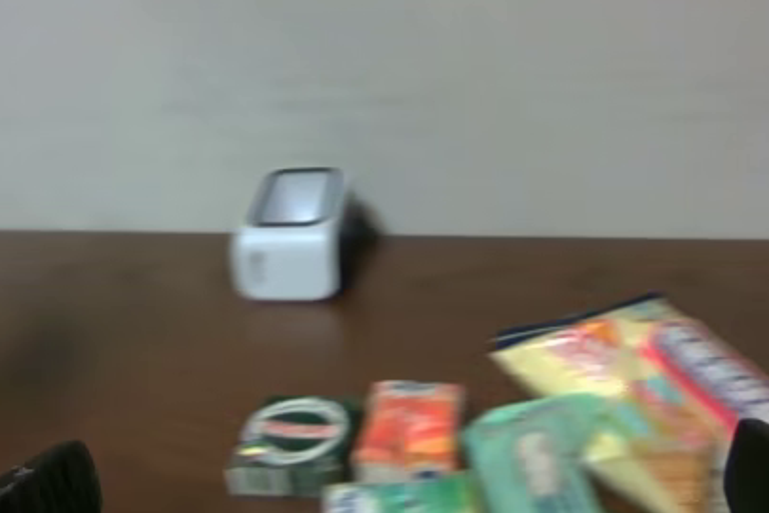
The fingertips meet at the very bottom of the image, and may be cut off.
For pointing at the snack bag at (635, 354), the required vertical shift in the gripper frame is down.
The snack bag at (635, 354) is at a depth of 13.0 inches.
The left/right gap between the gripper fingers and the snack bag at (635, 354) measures 5.0 inches to the right.
